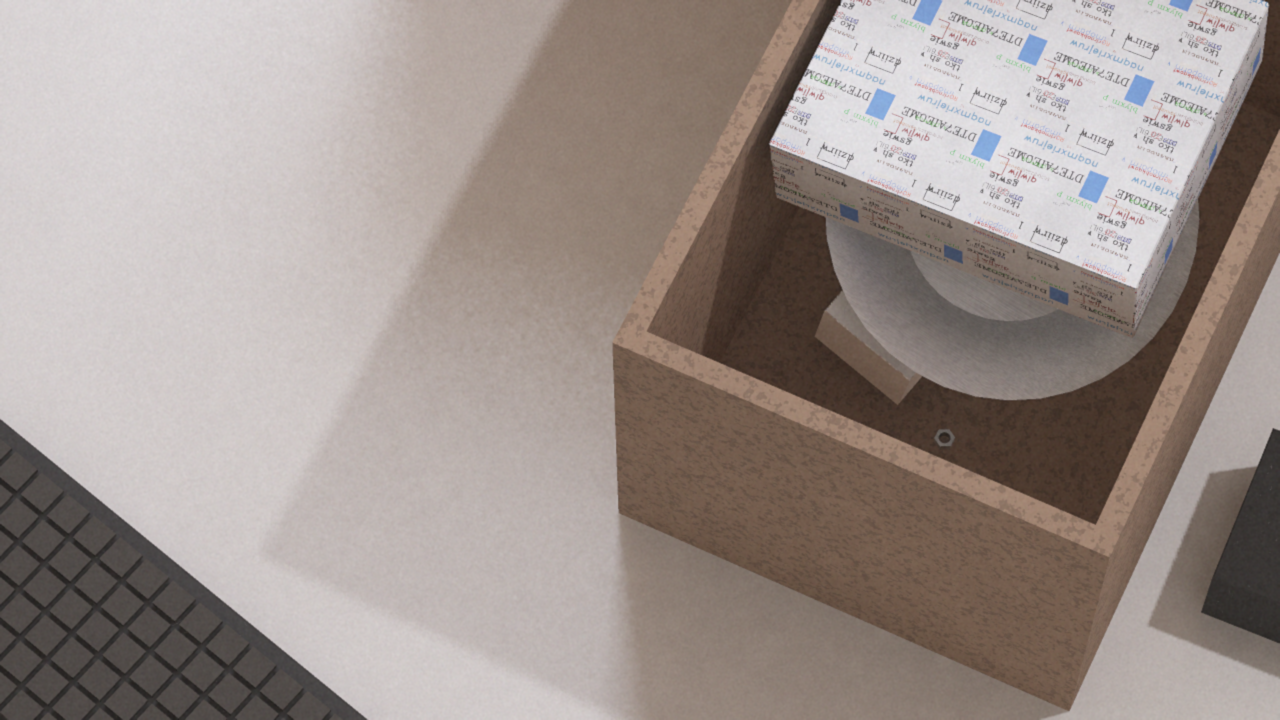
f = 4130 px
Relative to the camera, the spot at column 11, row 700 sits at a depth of 2.14 meters.
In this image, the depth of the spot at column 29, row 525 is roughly 2.18 meters.
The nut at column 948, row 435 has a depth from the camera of 2.21 meters.
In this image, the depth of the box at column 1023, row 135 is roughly 2.04 meters.
